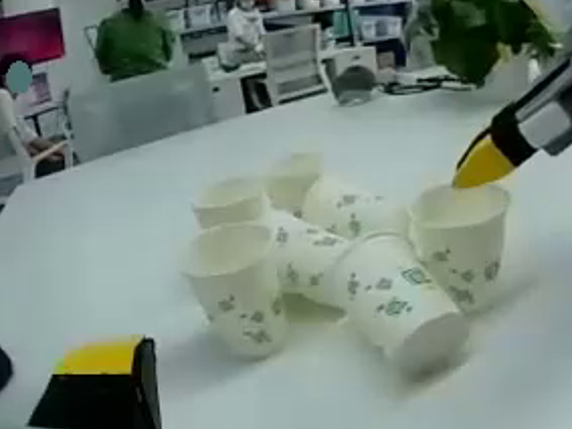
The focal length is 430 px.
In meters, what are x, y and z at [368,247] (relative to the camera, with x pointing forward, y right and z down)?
(0.288, 0.056, 0.023)

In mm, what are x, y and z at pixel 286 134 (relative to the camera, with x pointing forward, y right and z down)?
(942, -2, -176)

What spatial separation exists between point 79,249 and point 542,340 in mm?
567

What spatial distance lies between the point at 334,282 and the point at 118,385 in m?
0.229

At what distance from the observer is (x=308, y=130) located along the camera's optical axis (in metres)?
0.932

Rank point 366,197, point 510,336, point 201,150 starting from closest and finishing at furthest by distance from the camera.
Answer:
point 510,336 → point 366,197 → point 201,150

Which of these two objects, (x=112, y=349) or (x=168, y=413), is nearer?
(x=112, y=349)

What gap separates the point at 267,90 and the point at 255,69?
181 millimetres

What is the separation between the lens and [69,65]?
4.516 meters

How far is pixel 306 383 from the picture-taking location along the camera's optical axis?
277mm

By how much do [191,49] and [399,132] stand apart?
499.0 cm

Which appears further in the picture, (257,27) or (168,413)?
(257,27)

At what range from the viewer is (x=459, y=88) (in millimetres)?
1052

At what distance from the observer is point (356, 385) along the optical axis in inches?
10.41

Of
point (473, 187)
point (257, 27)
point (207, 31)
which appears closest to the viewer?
point (473, 187)

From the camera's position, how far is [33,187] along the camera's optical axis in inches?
39.37

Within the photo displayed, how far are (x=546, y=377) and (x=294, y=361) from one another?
17.2cm

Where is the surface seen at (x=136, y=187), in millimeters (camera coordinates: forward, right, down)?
(797, -294, -42)

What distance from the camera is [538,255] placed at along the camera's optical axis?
32.7 centimetres

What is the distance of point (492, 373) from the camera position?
236 mm

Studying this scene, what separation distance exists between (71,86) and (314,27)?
322.7cm

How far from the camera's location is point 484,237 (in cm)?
25.3

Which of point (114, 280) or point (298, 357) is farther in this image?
point (114, 280)
